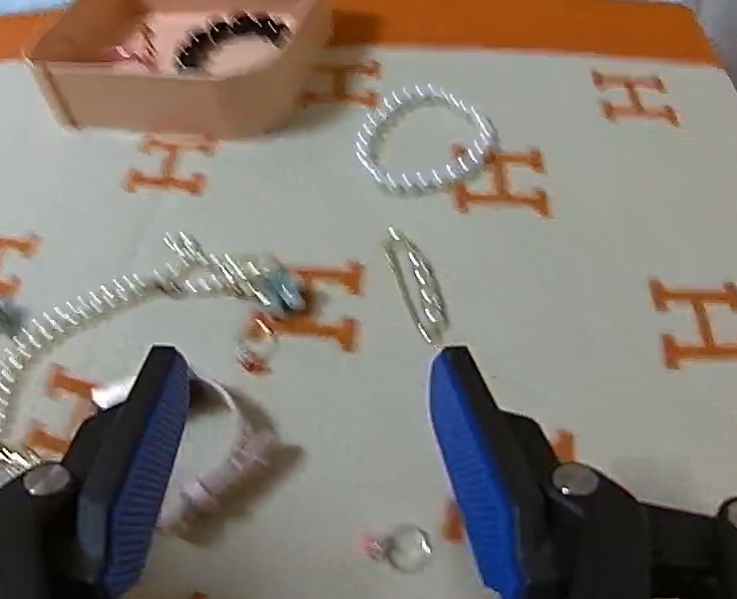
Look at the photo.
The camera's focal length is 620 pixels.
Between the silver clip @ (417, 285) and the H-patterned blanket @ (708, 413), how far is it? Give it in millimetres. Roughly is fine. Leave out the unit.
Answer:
137
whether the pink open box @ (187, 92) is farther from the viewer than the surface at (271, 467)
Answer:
yes
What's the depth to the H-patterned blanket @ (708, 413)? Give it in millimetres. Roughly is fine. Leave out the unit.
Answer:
220
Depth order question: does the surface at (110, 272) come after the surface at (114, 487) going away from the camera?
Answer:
yes
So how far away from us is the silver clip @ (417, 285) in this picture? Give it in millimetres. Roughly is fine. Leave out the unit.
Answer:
264
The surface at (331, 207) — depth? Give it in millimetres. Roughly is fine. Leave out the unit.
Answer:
291
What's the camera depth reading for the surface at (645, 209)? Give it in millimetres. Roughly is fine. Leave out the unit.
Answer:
277
